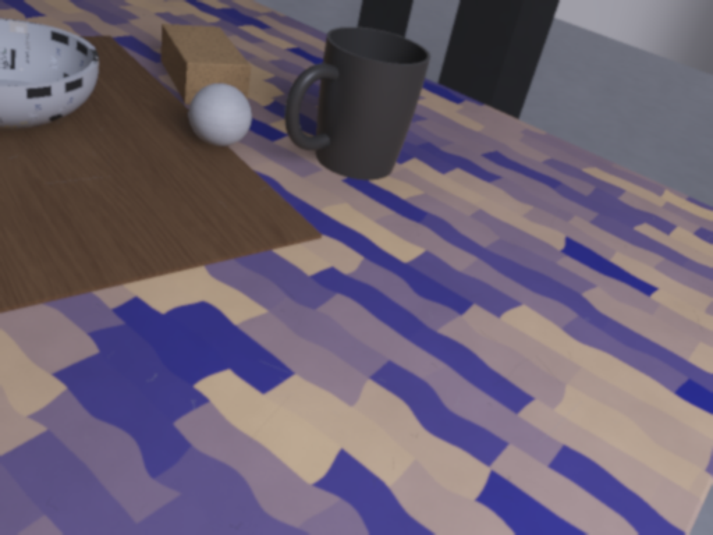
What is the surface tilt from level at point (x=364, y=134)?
85°
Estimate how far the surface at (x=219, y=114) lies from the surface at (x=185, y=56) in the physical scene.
10.5 cm
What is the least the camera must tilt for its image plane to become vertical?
34°
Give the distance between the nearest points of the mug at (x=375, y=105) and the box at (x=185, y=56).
7.9 cm
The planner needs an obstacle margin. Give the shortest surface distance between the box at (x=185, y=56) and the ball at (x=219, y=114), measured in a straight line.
5.1 cm
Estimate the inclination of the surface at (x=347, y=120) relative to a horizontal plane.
86°
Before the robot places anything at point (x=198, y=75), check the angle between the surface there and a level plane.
90°
